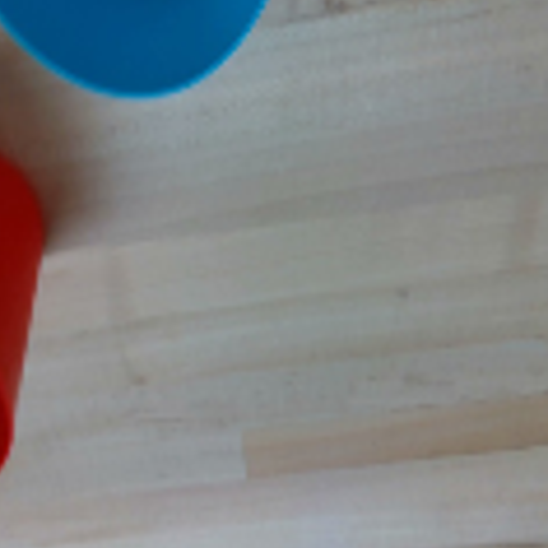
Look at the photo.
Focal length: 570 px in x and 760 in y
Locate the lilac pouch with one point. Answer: Not in view
At what distance from the camera does pixel <318, 109> appear? Answer: Approx. 25 cm
More than 13 cm between the camera and pixel <369, 71>? Answer: Yes
